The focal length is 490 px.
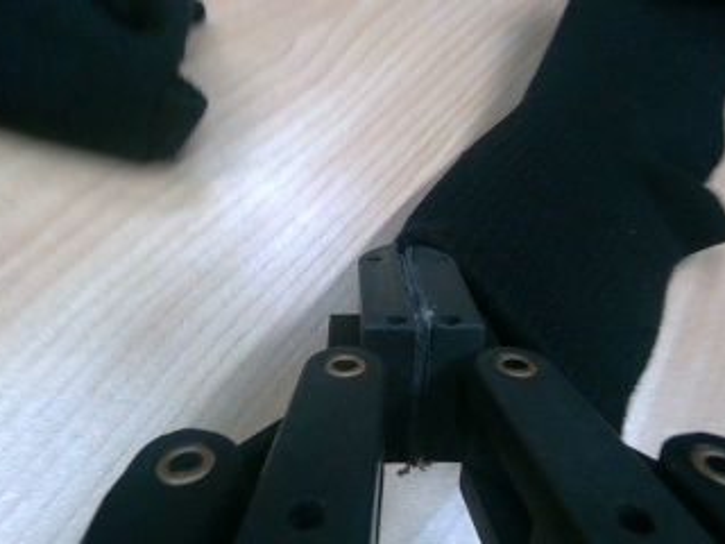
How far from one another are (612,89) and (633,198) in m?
0.051

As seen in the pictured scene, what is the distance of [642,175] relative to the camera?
0.171 metres

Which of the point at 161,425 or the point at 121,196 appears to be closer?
the point at 161,425

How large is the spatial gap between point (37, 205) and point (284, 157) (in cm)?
7.7

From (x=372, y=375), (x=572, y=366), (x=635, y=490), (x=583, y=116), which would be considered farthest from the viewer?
(x=583, y=116)

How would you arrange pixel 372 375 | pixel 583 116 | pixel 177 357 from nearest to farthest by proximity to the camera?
pixel 372 375 → pixel 177 357 → pixel 583 116

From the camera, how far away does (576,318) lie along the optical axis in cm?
11.7

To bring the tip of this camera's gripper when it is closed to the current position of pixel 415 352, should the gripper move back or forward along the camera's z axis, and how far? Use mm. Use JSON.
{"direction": "back", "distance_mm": 32}

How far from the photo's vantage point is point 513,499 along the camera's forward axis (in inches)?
2.61

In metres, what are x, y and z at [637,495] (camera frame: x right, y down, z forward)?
(0.028, 0.023, 0.050)

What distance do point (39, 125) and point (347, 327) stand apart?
0.121 meters

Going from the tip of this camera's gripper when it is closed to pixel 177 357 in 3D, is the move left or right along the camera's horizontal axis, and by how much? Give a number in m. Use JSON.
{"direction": "left", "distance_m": 0.057}

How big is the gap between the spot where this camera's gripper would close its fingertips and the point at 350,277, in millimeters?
39

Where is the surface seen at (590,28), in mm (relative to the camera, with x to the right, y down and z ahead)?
(93, -99, 201)

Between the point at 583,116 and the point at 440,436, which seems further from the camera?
the point at 583,116

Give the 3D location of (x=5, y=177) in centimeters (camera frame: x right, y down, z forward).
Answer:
(-10.8, -2.9, 14.7)

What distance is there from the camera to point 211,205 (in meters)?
0.155

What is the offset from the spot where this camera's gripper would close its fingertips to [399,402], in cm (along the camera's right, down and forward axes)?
(-0.2, 1.5, -3.0)

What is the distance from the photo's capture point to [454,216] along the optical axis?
0.427ft

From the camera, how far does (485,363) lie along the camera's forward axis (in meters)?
0.075

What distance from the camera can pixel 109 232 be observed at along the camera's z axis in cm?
14.4

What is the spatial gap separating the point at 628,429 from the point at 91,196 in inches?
6.79

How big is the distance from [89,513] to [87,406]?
2.4 cm

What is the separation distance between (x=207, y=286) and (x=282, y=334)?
26mm

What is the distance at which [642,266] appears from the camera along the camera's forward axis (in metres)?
0.148

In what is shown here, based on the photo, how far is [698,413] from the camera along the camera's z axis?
0.479 feet

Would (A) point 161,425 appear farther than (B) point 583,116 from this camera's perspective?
No
